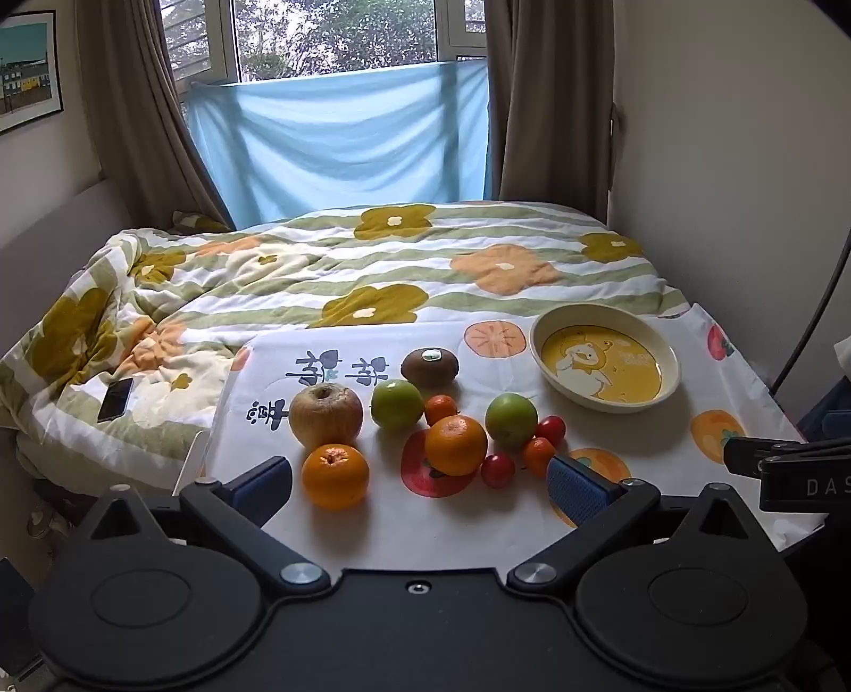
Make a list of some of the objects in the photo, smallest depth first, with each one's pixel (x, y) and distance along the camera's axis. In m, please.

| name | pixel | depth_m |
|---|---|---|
| orange fruit | [334, 476] | 0.322 |
| orange fruit | [536, 454] | 0.343 |
| red cherry tomato | [498, 470] | 0.344 |
| orange fruit | [455, 445] | 0.347 |
| apple | [323, 413] | 0.355 |
| green round fruit | [511, 419] | 0.363 |
| red cherry tomato | [552, 428] | 0.374 |
| green round fruit | [397, 404] | 0.385 |
| orange fruit | [438, 407] | 0.393 |
| brown kiwi | [431, 367] | 0.437 |
| yellow bowl | [580, 377] | 0.448 |
| orange fruit | [495, 339] | 0.517 |
| black smartphone | [114, 404] | 0.705 |
| floral bedspread | [117, 381] | 0.773 |
| brown curtain | [551, 62] | 1.106 |
| light blue cloth | [275, 150] | 1.449 |

